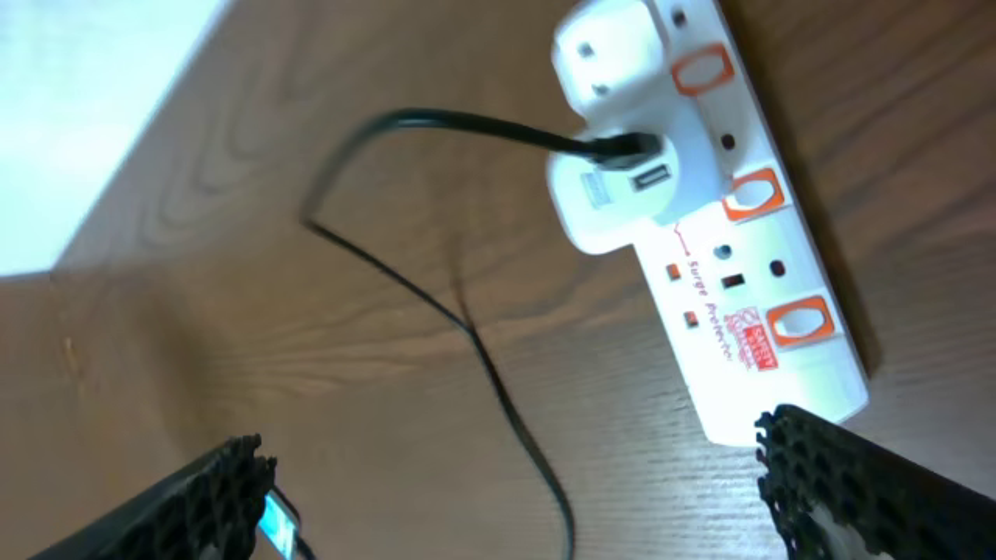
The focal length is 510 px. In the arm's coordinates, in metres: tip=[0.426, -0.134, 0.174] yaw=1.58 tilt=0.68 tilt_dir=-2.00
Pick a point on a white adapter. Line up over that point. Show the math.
White adapter: at (713, 184)
Where the gripper would land: (705, 313)
Gap right in the image ≈ 0.006 m
Gap up in the image ≈ 0.054 m
Image right, in the arm's axes = (cos(yaw), sin(yaw)) = (cos(1.58), sin(1.58)) = (-0.009, 1.000)
Image up, in the arm's axes = (-sin(yaw), cos(yaw)) = (-1.000, -0.009)
Move = gap right × image right + gap up × image up = 0.006 × (-0.009, 1.000) + 0.054 × (-1.000, -0.009) = (-0.054, 0.006) m
Goal = tip + move = (0.426, -0.134) + (-0.054, 0.006) = (0.372, -0.128) m
Length of the move = √((-0.054)² + 0.006²) = 0.054 m
Lined up already (within 0.02 m)? 0.054 ≥ 0.02, so no
